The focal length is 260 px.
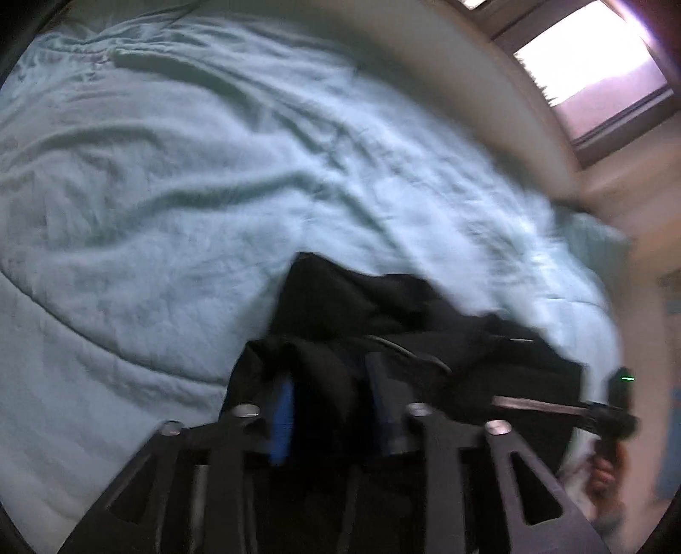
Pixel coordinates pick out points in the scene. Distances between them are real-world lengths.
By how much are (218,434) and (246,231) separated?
6.11 inches

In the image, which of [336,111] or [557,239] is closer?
[336,111]

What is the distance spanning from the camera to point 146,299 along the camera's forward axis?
140mm

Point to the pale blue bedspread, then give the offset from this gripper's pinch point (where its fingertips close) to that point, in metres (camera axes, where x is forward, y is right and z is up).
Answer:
(170, 191), offset (0.029, -0.125, 0.107)

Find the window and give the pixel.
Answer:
(596, 64)

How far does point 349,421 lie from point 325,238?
16.5cm

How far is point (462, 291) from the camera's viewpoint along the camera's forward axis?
33.1 centimetres

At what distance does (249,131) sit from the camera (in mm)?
206

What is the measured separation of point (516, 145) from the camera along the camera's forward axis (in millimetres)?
472

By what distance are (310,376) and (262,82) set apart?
1.003 feet

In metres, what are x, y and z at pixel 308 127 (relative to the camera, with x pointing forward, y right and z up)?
(0.246, -0.030, 0.174)

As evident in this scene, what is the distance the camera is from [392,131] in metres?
0.329

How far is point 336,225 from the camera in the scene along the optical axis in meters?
0.242

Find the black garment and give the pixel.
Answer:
(383,307)

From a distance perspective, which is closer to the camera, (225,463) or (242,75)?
(225,463)

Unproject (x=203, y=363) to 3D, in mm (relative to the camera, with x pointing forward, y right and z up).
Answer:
(152, -87, -50)

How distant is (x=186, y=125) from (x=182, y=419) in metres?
0.238

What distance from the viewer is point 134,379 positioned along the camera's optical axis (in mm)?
124

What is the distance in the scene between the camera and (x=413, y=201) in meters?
0.320

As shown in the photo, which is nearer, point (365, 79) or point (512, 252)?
point (365, 79)
